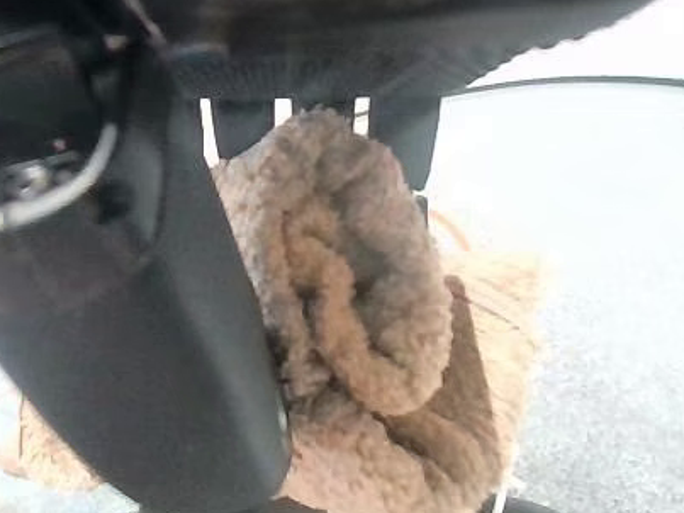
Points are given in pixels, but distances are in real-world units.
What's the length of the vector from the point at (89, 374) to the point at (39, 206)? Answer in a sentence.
The real-world distance between the point at (89, 374) and the point at (39, 206) is approximately 0.9in.
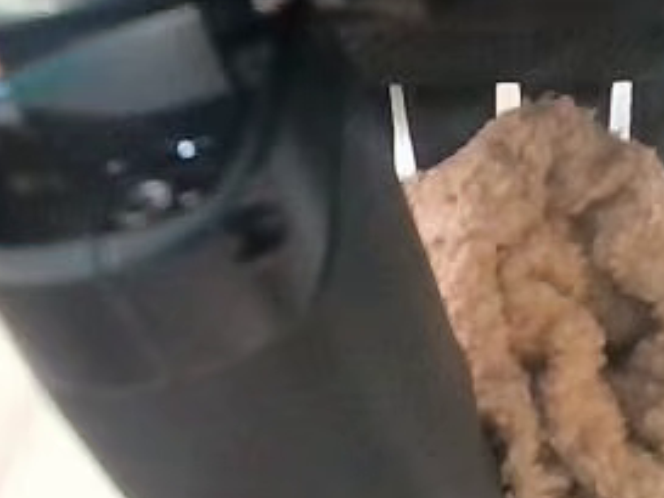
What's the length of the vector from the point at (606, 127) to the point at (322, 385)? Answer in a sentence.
The real-world distance between the point at (606, 127) and the point at (322, 385) is approximately 2.0in.
